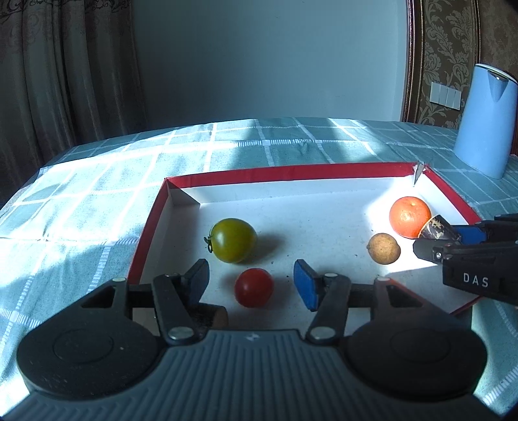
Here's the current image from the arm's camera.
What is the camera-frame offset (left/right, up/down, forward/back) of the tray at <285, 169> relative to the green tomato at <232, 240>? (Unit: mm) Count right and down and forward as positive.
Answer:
49, -62, 81
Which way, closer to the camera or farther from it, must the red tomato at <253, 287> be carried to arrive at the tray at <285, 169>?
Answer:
farther
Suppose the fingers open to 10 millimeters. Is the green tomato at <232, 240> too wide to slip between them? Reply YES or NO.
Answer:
YES.
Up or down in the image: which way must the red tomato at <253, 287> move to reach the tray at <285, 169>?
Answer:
up
